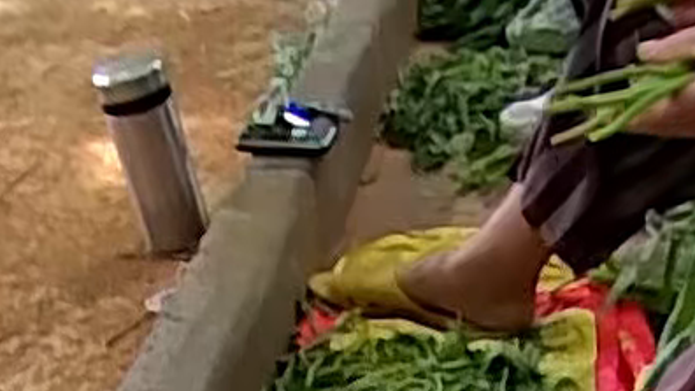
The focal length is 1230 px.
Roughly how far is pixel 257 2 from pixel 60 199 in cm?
80.3

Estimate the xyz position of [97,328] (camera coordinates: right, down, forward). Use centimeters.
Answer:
(-28.2, 15.1, 138.5)

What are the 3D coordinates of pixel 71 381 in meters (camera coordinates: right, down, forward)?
(-0.290, 0.195, 1.283)

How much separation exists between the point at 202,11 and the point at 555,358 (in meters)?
1.316

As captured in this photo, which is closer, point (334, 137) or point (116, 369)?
point (116, 369)

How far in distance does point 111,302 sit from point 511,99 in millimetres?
722

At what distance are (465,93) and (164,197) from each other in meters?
0.584

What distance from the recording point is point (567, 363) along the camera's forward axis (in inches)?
49.17

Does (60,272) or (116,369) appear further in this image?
(60,272)

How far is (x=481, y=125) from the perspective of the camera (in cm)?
182.2

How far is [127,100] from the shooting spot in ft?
4.772

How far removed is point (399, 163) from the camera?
5.943ft

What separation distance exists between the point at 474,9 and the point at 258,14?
399 millimetres

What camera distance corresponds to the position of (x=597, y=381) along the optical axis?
1.217 metres

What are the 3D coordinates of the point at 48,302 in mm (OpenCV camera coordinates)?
(-349, 125, 1435)

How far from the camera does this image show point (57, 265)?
1.517 metres

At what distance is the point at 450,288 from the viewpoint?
4.378 ft

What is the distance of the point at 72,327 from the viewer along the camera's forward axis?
1387 mm

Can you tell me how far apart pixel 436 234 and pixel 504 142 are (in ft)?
0.962

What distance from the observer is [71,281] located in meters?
1.468

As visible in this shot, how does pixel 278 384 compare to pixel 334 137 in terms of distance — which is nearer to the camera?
pixel 278 384
